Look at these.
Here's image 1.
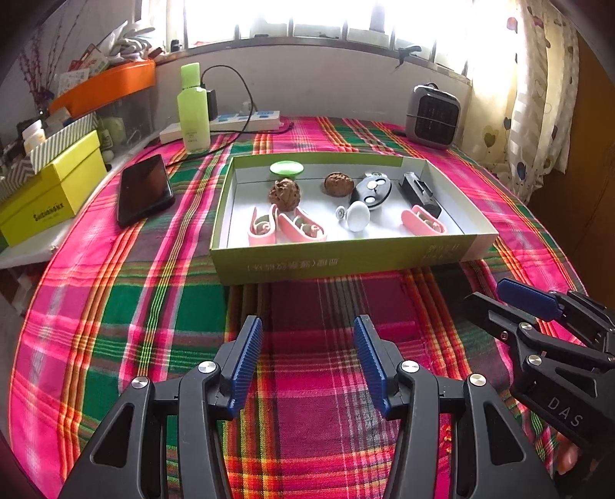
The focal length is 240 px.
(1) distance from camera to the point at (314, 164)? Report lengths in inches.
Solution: 9.7
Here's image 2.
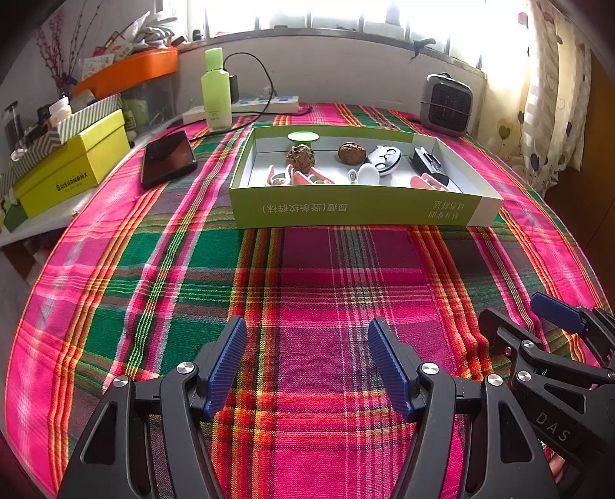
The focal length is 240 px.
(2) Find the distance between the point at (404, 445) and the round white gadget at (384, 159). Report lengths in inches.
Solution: 9.5
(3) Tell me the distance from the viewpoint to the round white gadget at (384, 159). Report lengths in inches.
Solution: 8.7
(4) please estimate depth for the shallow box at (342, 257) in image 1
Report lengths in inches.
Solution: 6.0
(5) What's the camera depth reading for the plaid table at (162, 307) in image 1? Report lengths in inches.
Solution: 5.7
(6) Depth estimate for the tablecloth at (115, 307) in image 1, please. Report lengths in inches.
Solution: 5.4
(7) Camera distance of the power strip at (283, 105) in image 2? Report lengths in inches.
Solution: 15.6
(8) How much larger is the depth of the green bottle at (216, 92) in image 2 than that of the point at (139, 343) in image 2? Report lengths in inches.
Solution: 7.2
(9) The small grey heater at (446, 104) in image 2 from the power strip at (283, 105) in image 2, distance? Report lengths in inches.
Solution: 13.3
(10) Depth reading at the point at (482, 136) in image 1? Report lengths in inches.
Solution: 20.1
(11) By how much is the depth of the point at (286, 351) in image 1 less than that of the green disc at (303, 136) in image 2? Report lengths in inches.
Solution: 3.6
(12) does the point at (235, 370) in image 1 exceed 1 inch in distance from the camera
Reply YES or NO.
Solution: YES
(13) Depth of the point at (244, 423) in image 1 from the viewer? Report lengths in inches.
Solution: 4.0
